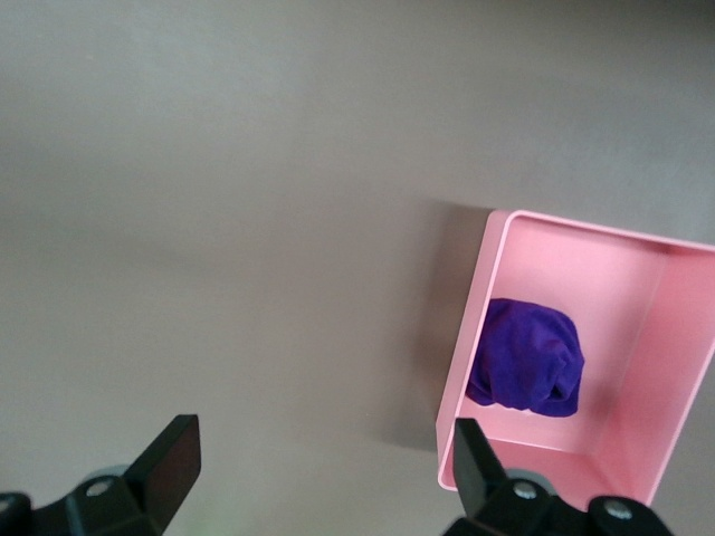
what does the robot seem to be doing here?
moving a cloth with a bin
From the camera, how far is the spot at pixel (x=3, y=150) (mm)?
509
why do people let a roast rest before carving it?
resting helps the meat hold on to its juices when it's cut.
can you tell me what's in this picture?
a pink plastic bin with a bunched-up purple cloth inside sits on a plain grey surface, with two black gripper fingers at the bottom edge.
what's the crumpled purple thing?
it looks like a bunched-up piece of cloth.
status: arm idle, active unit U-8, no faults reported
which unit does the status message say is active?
U-8
